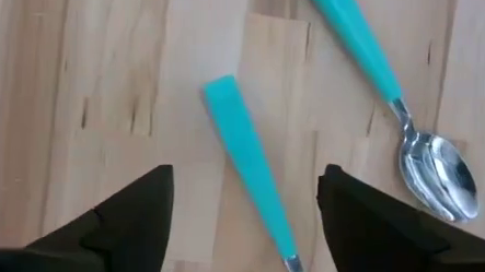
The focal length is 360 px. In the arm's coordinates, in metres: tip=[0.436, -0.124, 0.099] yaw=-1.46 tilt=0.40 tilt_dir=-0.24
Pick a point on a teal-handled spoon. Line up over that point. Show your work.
Teal-handled spoon: at (241, 146)
Going straight down, the gripper lands at: (199, 154)
Error right in the picture ≈ 0.021 m
Error up in the picture ≈ 0.005 m
Picture right, in the arm's axes = (cos(yaw), sin(yaw)) = (cos(-1.46), sin(-1.46)) = (0.111, -0.994)
Picture up, in the arm's axes = (-sin(yaw), cos(yaw)) = (0.994, 0.111)
Move = error right × picture right + error up × picture up = 0.021 × (0.111, -0.994) + 0.005 × (0.994, 0.111) = (0.007, -0.020) m
New position = tip + move = (0.436, -0.124) + (0.007, -0.020) = (0.443, -0.144) m
Distance to move = √(0.007² + (-0.020)²) = 0.021 m
Lined up already (within 0.02 m)? 0.021 ≥ 0.02, so no
